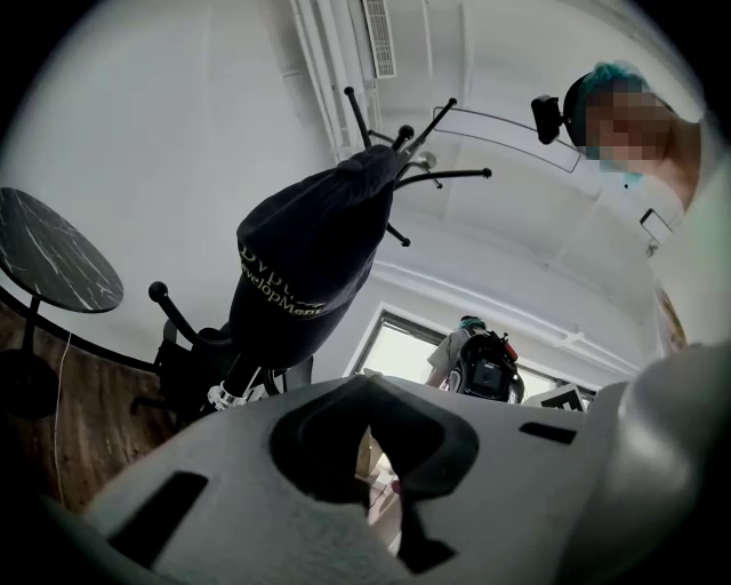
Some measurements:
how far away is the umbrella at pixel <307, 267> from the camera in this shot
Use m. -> around 0.1 m
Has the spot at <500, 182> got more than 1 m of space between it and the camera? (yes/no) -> yes
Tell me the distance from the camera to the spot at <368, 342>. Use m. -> around 2.0 m
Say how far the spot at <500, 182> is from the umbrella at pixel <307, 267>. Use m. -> around 2.4 m
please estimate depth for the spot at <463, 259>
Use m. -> around 2.0 m
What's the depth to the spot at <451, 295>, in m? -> around 1.5 m
